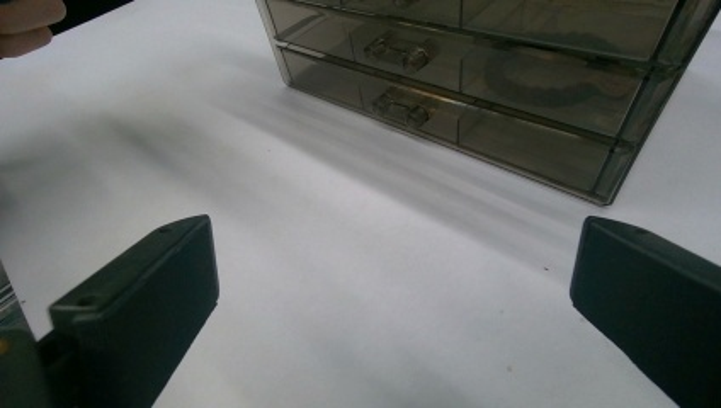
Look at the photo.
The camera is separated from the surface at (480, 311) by 6 inches.
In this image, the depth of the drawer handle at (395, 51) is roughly 8 inches.
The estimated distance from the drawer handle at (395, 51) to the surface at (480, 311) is 5 inches.
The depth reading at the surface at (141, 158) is 10 inches.
